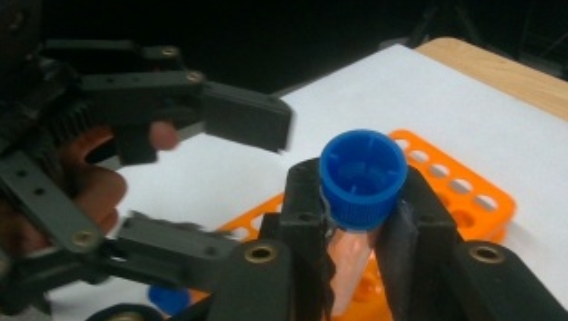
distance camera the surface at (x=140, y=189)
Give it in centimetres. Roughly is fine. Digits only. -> 43
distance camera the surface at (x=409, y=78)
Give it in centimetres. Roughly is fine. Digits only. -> 50
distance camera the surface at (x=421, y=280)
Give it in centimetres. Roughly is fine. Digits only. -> 7
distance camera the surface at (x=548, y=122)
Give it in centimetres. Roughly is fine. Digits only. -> 39
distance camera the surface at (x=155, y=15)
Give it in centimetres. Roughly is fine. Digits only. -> 93
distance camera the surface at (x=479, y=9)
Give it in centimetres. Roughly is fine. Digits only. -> 139
